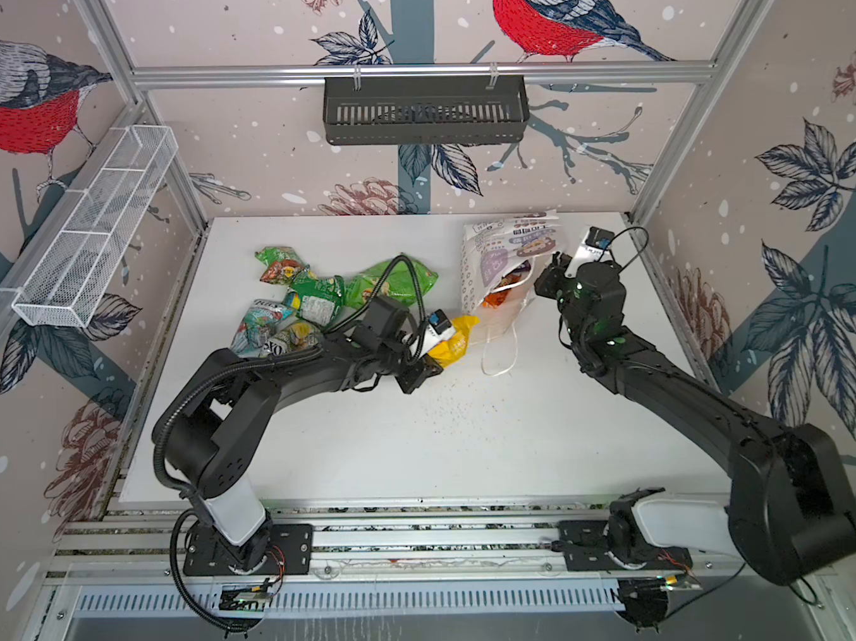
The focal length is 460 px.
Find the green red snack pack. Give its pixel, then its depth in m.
(282, 264), 1.056 m
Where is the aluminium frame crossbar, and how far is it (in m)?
(141, 76), 0.934 m
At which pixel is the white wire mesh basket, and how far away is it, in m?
(61, 292), 0.700 m
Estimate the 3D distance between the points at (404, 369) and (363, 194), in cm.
57.4
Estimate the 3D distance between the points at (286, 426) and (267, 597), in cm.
26.0
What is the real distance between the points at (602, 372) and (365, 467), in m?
0.455
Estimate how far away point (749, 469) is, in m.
0.420
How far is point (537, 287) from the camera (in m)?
0.771
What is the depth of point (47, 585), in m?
0.723
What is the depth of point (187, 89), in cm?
100.1
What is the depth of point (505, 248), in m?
0.917
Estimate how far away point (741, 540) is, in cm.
44.9
